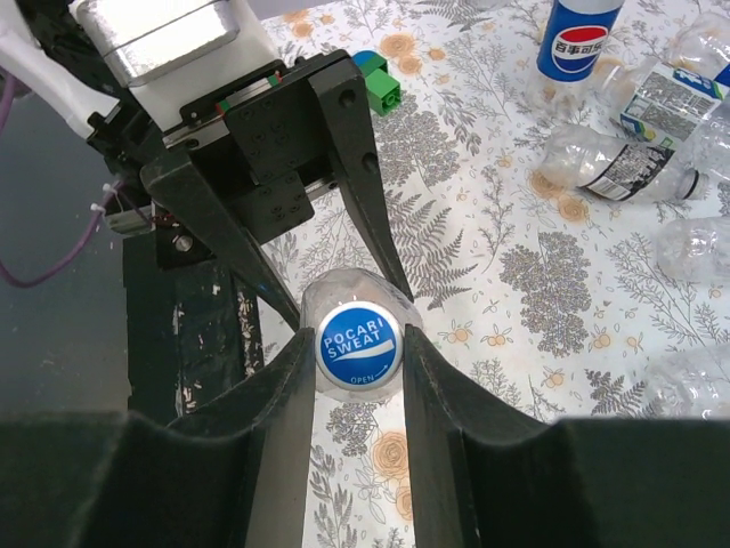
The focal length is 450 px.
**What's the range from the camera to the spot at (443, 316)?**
Estimated at 445 mm.

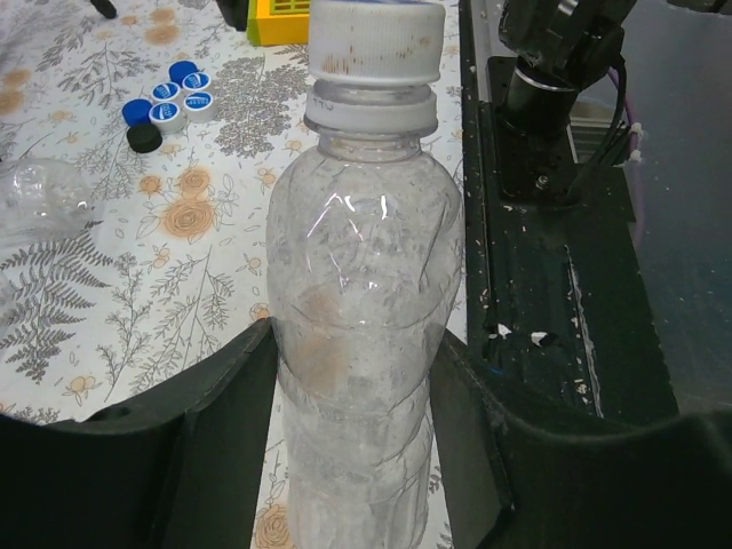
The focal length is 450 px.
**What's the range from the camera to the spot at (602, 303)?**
Estimated at 343 mm.

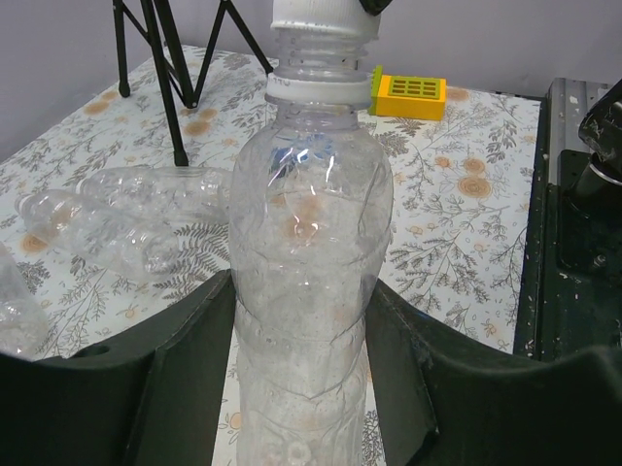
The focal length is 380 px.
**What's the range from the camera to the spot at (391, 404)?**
Estimated at 100 mm.

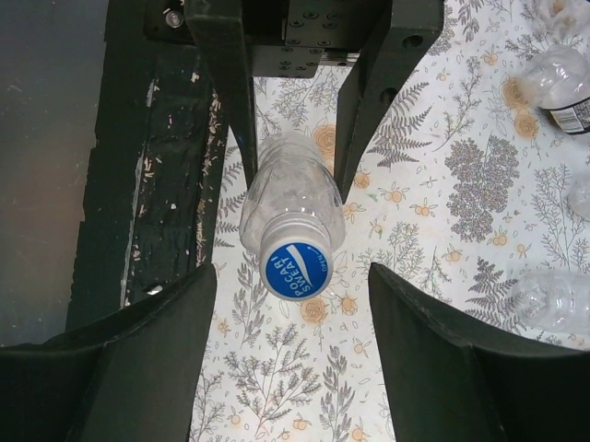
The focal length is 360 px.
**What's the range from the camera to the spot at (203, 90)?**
Estimated at 413 mm.

